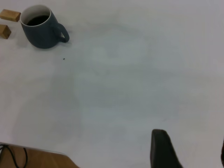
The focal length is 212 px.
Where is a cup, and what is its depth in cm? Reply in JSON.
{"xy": [41, 28], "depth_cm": 55.0}
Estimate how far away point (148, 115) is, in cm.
50.1
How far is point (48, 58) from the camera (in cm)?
60.1
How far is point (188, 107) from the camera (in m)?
0.508
